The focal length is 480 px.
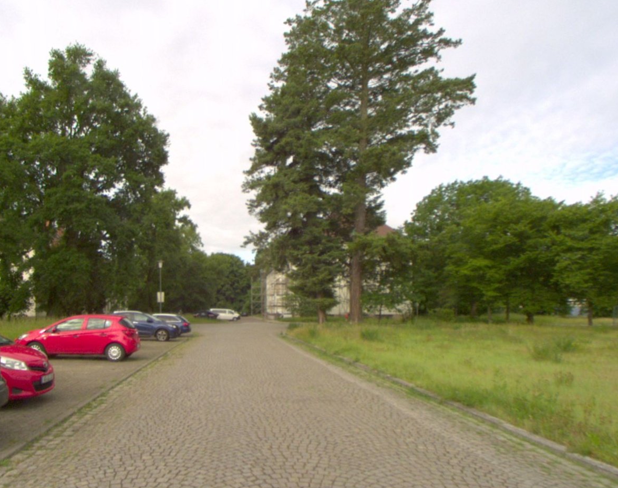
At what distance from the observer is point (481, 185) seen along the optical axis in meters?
63.1

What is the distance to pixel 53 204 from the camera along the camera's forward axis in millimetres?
40610

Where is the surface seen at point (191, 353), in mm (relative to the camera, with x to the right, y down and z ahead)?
(-4574, 4156, 17453)

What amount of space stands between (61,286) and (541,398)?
39.5m

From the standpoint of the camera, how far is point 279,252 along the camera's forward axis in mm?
37910

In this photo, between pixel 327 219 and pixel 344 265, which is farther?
pixel 344 265

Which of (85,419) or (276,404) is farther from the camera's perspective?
(276,404)

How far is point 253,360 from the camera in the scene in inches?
600

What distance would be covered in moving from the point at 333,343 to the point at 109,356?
975 centimetres

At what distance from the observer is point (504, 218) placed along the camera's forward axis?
142 ft

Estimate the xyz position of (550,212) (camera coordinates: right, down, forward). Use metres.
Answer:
(18.30, -2.13, 42.27)

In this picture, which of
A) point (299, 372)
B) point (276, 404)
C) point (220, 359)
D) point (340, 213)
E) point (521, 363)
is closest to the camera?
point (276, 404)

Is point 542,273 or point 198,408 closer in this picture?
point 198,408

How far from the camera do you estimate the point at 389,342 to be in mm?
21289

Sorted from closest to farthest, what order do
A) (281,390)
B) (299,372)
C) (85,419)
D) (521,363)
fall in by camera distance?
(85,419)
(281,390)
(299,372)
(521,363)

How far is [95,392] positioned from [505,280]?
41.8 meters

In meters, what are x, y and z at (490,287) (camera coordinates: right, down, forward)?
(14.55, 3.90, 42.99)

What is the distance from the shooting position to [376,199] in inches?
1537

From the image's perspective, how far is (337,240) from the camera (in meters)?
38.3

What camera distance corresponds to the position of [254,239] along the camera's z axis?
42.2 metres

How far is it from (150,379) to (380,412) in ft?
20.1

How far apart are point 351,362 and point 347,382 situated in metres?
3.80

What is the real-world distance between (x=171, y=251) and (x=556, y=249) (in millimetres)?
55628
